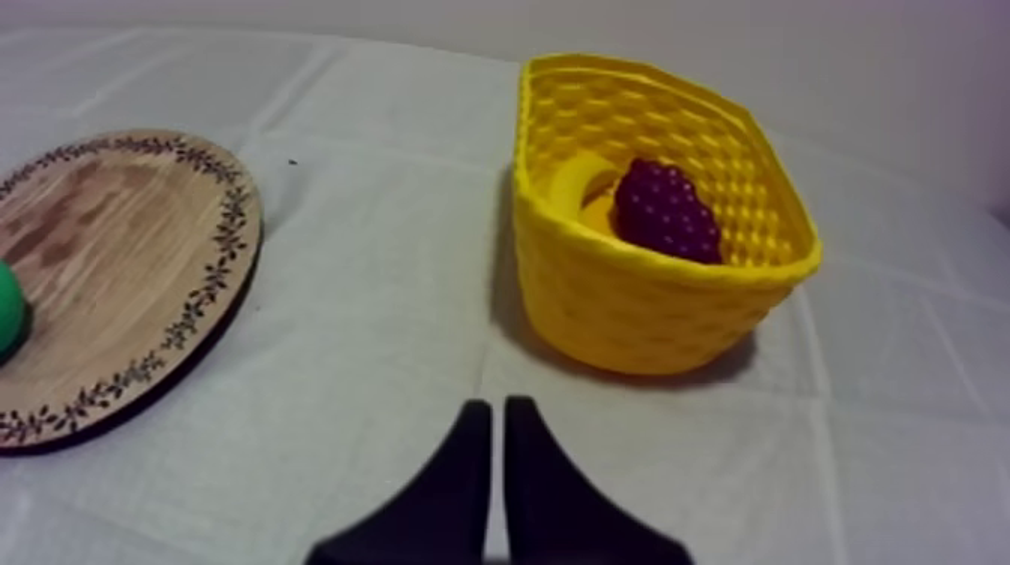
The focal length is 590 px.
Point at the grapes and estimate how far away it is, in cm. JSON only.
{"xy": [665, 208], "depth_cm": 38.8}
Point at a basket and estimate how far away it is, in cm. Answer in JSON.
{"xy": [648, 302], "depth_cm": 27.5}
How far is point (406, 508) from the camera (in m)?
0.073
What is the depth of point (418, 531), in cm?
6.9
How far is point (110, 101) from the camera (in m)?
0.454
